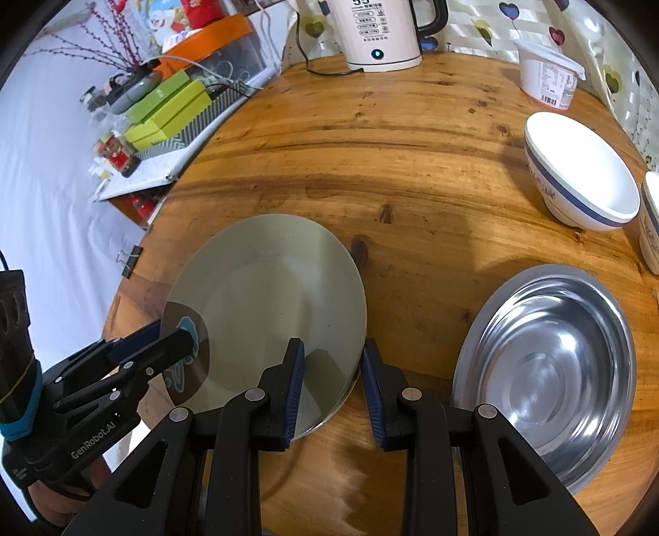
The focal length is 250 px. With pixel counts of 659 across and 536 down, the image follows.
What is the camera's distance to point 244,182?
0.26m

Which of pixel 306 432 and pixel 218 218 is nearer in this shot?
pixel 306 432

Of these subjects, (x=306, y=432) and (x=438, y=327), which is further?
(x=438, y=327)

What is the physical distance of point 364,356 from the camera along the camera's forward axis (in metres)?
0.11

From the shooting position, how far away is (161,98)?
0.34 m

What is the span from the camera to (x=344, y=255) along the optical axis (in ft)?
0.45

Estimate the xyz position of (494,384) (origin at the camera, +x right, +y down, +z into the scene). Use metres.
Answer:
(0.094, 0.059, 0.113)

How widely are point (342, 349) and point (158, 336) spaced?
0.14 meters

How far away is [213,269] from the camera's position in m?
0.17

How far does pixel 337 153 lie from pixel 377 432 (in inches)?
9.68

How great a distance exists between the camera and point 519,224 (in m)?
0.15

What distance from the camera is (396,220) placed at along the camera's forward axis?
0.18m

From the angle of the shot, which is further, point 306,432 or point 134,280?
point 134,280

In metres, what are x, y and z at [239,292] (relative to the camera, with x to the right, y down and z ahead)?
(-0.060, 0.008, 0.163)

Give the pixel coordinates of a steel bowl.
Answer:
[552, 371]

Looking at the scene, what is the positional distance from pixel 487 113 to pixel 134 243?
50.76 inches

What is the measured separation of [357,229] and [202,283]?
12.3 cm

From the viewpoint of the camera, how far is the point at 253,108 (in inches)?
14.72
